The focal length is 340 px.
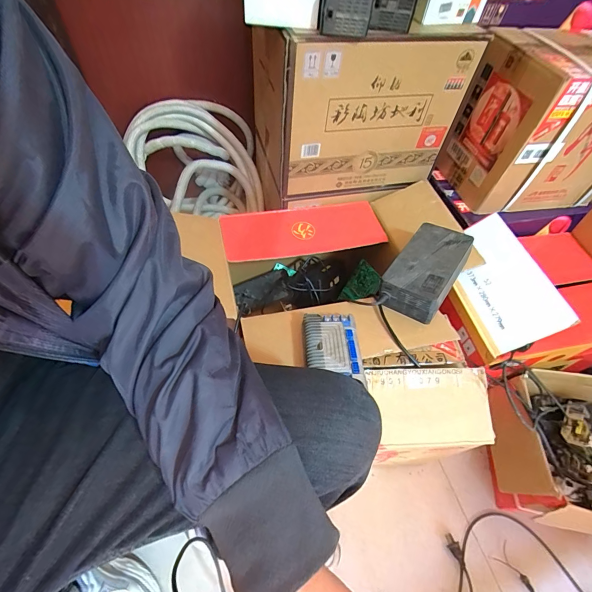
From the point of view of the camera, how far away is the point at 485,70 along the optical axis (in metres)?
0.676

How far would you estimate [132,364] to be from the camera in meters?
0.263

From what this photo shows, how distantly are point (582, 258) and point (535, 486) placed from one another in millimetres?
522

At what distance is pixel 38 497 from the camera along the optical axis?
0.944ft

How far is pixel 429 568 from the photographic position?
658 millimetres

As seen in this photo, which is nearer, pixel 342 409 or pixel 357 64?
pixel 342 409

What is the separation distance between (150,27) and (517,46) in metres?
0.768

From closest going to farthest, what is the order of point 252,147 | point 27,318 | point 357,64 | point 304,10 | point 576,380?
1. point 27,318
2. point 304,10
3. point 357,64
4. point 576,380
5. point 252,147

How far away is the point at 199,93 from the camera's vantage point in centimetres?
90.2

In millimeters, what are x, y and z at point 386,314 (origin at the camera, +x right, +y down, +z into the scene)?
(172, 36, 636)

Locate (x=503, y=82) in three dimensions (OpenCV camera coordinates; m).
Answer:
(0.394, -0.404, 0.636)

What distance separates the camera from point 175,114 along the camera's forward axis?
0.909 meters

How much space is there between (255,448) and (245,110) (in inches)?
36.90

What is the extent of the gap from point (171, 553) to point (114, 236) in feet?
2.237

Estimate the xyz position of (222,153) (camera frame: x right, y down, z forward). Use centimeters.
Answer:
(-21.1, -40.8, 96.0)

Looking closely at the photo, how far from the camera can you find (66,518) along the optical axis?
0.282 metres

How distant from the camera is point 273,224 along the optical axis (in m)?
0.772

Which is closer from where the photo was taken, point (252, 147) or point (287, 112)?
point (287, 112)

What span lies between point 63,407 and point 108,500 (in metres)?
0.102

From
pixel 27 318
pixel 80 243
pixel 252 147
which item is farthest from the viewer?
pixel 252 147

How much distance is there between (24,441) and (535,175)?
93.4 cm

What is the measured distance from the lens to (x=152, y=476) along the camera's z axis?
300 mm

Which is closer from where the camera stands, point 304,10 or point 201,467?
point 201,467
